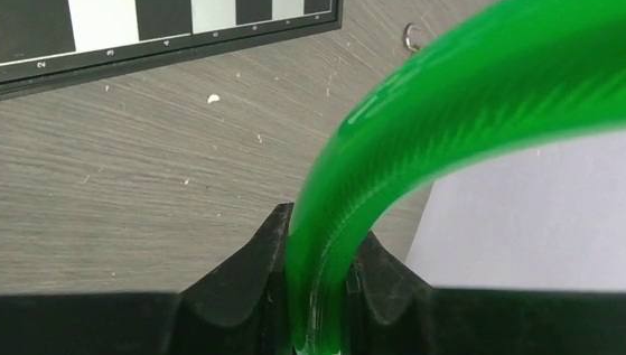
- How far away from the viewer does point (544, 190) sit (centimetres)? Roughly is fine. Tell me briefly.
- The camera is separated from point (544, 190) by 72 cm.
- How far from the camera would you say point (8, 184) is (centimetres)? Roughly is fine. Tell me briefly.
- The camera is separated from point (8, 184) by 25 cm.
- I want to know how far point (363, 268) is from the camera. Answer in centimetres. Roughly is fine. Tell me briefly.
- Seen from the camera, point (363, 268) lies at a depth of 9 cm.
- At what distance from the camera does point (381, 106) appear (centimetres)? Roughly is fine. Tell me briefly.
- Looking through the camera, point (381, 106) is about 7 cm away.
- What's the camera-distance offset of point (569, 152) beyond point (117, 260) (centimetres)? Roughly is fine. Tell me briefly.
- Point (569, 152) sits deeper in the scene than point (117, 260), by 39 cm.
